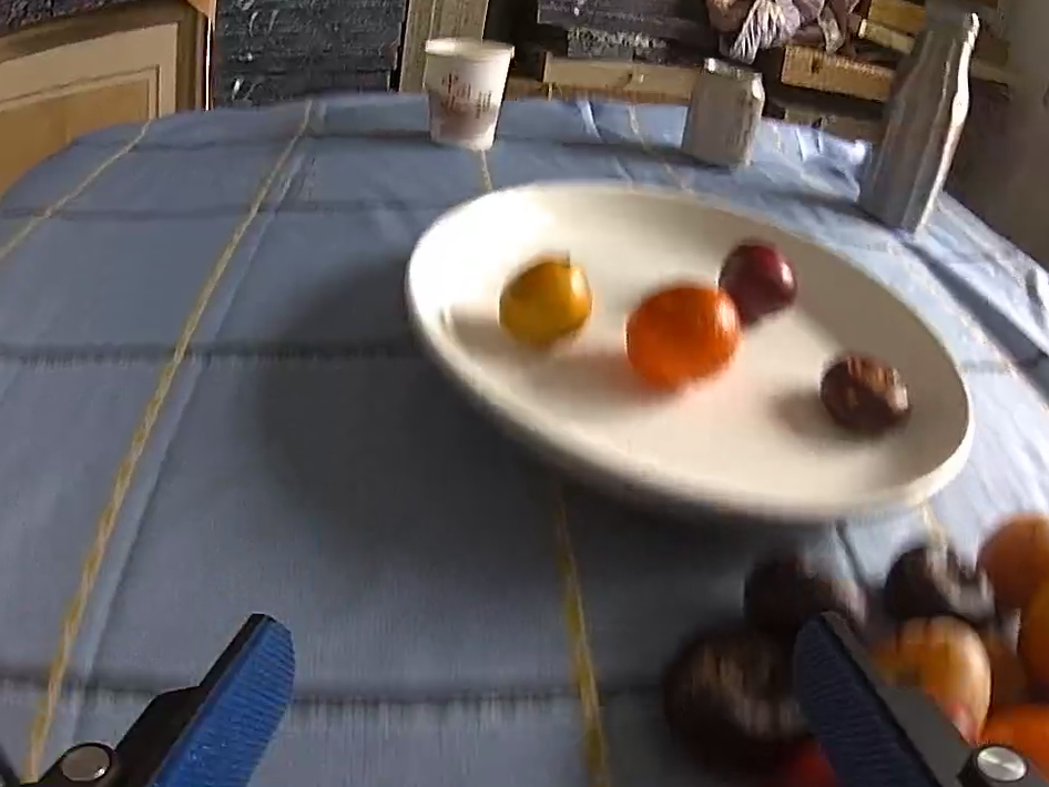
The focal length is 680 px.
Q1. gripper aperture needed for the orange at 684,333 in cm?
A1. 4.8

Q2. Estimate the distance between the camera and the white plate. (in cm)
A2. 25.8

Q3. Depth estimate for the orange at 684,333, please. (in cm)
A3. 25.5

